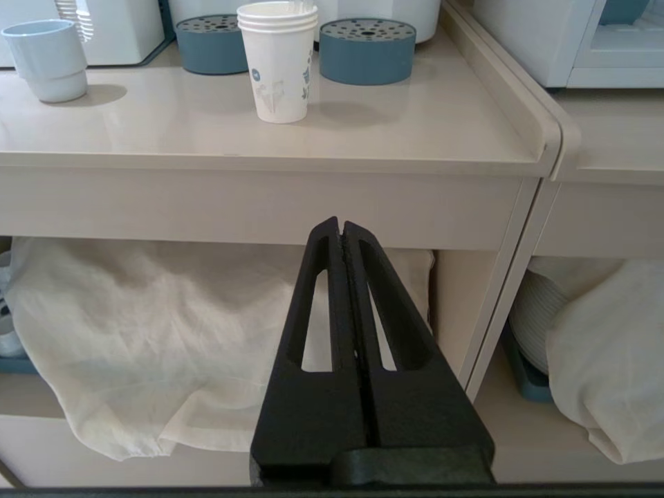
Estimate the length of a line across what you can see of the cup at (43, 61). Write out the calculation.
Real size ≈ 7.3 cm
Edges: (16, 70), (82, 49)
Size in the image = sqrt((82 - 16)^2 + (70 - 49)^2) = 69 px
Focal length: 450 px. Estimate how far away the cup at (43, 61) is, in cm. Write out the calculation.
Depth = focal length * real size / size in the image = 450 * 7.3 / 69 = 47.6 cm
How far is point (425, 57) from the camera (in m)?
0.611
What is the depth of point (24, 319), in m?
0.740
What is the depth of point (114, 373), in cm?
74.9
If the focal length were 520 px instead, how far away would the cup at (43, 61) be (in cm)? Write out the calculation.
Depth = focal length * real size / size in the image = 520 * 7.3 / 69 = 55.0 cm
